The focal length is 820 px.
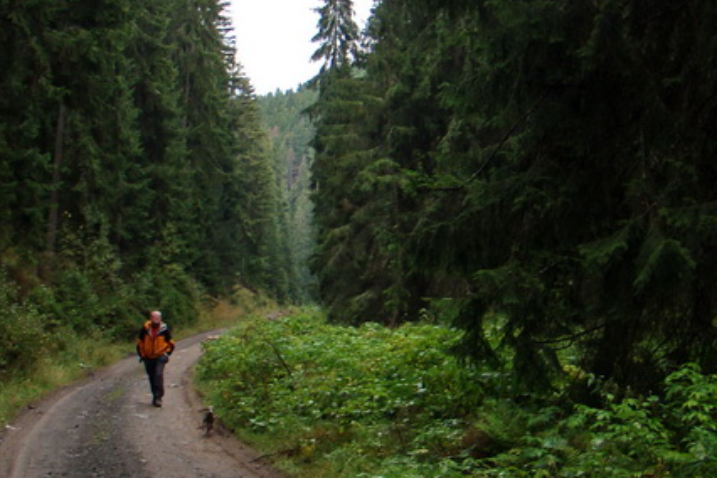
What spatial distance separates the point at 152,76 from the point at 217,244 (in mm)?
19950

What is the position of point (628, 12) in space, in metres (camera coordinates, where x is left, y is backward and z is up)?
(-2.64, -7.84, 2.21)

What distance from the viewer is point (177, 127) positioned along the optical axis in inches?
1694

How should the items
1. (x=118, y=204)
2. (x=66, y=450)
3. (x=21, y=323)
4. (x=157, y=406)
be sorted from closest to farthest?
(x=66, y=450)
(x=157, y=406)
(x=21, y=323)
(x=118, y=204)

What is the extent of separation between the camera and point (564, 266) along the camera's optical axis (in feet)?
26.0

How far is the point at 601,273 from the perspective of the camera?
286 inches

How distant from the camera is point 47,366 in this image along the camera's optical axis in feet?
67.7

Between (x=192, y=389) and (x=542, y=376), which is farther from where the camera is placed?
(x=192, y=389)

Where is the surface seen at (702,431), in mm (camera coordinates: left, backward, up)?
(-2228, -5177, -1244)

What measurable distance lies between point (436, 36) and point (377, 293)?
9255 millimetres

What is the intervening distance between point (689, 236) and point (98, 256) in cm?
2862

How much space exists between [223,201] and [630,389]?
51504mm

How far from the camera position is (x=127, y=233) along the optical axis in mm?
39951

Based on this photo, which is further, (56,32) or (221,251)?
(221,251)

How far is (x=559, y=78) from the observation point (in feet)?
25.9

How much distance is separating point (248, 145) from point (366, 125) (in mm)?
35896

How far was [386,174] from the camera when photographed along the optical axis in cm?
2320

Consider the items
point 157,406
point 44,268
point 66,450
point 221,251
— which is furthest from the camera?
point 221,251

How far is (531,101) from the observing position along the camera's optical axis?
26.7ft

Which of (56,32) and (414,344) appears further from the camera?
(56,32)

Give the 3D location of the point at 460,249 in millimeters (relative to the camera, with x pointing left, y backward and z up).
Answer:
(-1069, -8456, -112)

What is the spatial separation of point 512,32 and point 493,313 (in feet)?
10.7

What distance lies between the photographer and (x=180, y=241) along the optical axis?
4301cm
